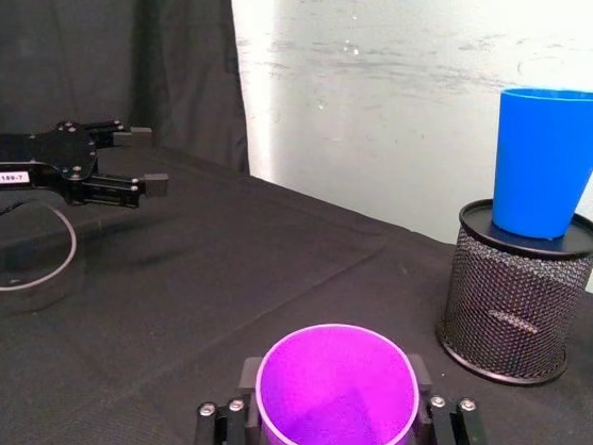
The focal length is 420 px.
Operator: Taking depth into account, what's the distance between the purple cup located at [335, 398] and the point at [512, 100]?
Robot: 186 mm
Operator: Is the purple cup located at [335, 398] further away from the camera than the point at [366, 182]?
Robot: no
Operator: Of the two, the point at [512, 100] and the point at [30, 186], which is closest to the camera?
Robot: the point at [512, 100]
